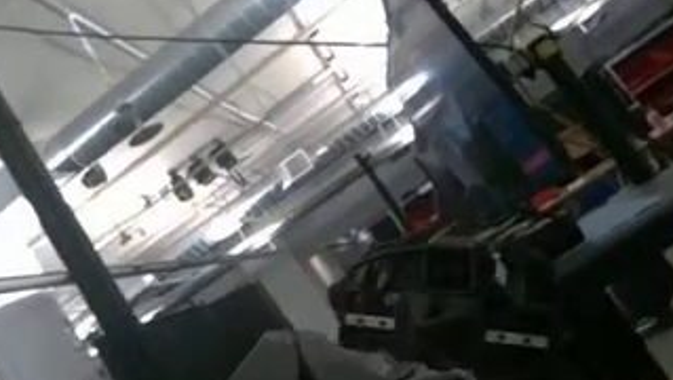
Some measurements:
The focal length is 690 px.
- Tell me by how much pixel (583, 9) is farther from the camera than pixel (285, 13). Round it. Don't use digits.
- one hundred eleven centimetres
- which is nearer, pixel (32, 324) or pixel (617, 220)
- pixel (617, 220)
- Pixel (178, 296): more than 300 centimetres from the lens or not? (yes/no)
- yes
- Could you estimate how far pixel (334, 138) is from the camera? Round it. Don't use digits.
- four hundred seventy-six centimetres
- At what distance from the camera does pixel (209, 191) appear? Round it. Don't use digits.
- four hundred fifty-nine centimetres
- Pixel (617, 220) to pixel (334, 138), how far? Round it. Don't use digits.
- three hundred fifty-six centimetres
